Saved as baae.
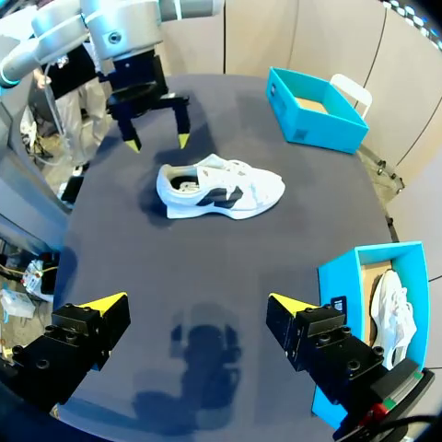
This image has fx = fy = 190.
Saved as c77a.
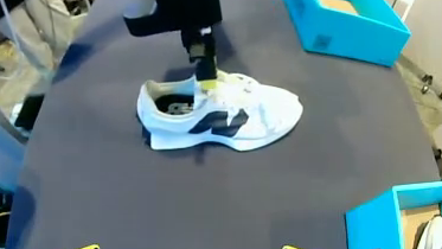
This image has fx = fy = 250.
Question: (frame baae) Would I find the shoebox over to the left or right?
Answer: right

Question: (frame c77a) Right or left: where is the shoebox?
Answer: right

